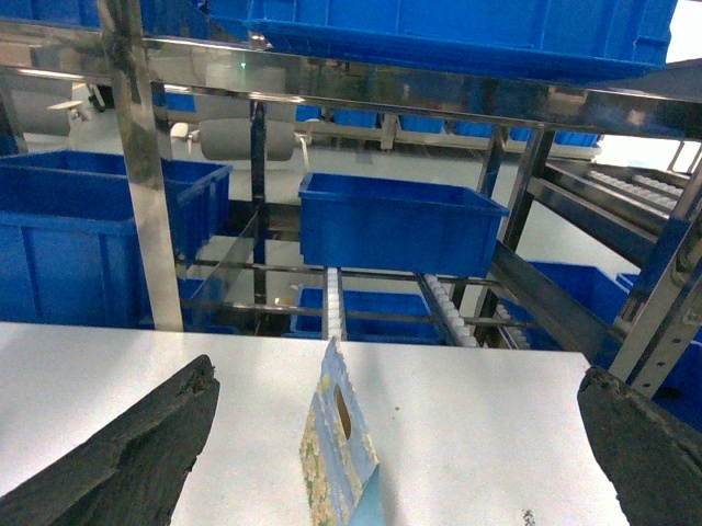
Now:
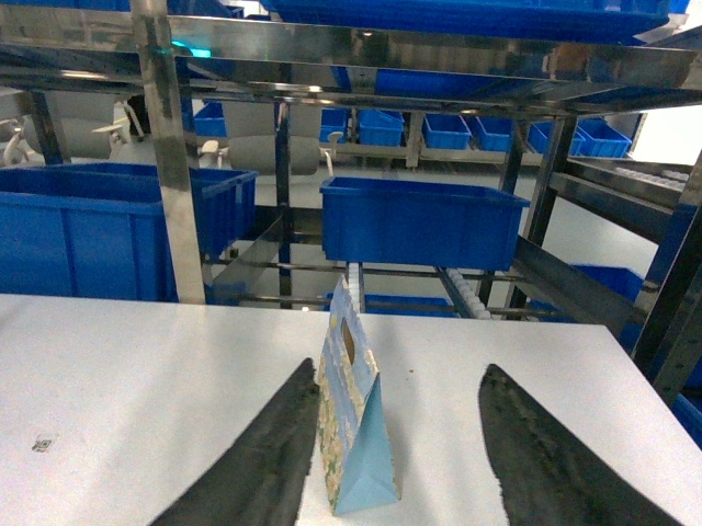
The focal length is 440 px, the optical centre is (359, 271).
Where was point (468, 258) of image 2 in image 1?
[447, 265]
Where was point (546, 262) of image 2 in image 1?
[523, 269]
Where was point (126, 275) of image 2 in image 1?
[96, 293]
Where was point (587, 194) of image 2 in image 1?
[562, 203]
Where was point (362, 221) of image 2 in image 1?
[342, 227]
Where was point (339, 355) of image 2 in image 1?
[332, 420]
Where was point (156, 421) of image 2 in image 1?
hidden
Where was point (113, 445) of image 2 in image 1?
hidden
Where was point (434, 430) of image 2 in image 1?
[422, 477]
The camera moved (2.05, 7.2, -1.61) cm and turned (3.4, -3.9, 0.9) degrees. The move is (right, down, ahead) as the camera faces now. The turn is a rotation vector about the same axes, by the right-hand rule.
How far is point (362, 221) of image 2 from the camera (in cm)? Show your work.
Same point in image 1: (342, 227)
Lens distortion: small
Corrected for the turn = (342, 227) rotated by (-3.4, 3.9, -0.9) degrees = (371, 253)
Disparity in y = 253 − 221 = 32 px
Pixels from centre = 253 − 271 = -18 px
Depth = (focal length × move down − pixels from centre × move ahead) / disparity = (440 × 7.2 − (-18) × (-1.61)) / 32 = (3168 − 28.98) / 32 = 3139.02 / 32 = 98.1 cm
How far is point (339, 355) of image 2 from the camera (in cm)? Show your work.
Same point in image 1: (332, 420)
Lens distortion: small
Corrected for the turn = (332, 420) rotated by (-3.4, 3.9, -0.9) degrees = (364, 450)
Disparity in y = 450 − 355 = 95 px
Pixels from centre = 450 − 271 = 179 px
Depth = (focal length × move down − pixels from centre × move ahead) / disparity = (440 × 7.2 − 179 × (-1.61)) / 95 = (3168 − (-288.19)) / 95 = 3456.19 / 95 = 36.4 cm
